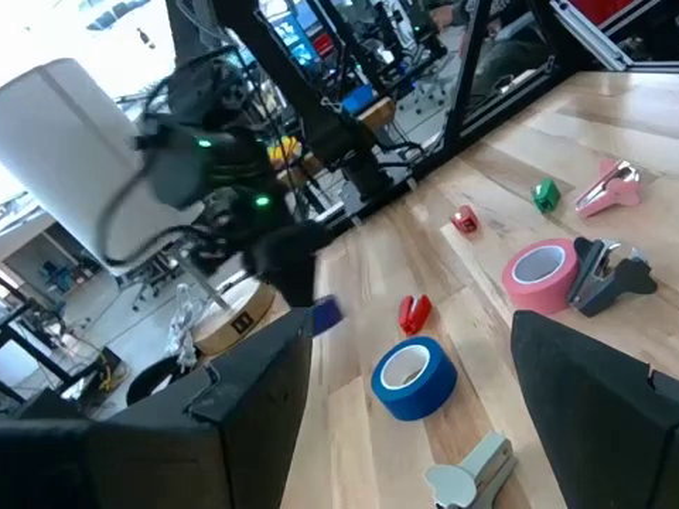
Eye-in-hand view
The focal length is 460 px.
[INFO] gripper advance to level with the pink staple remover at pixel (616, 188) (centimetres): 27.9
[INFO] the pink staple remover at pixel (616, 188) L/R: right
